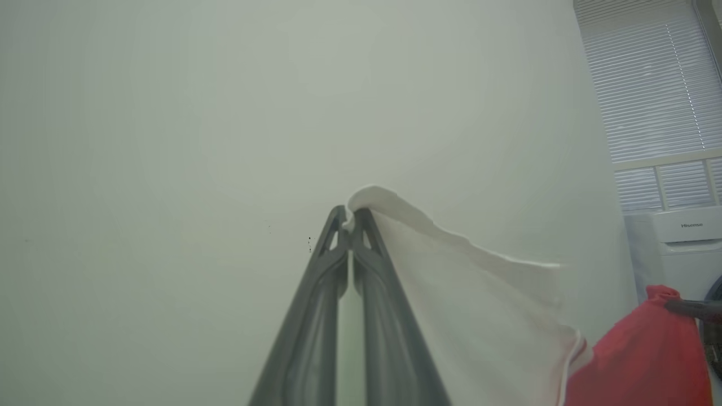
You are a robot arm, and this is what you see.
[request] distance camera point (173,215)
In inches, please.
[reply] It's roughly 18.1 inches from the lens.
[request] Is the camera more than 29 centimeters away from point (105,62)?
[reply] yes
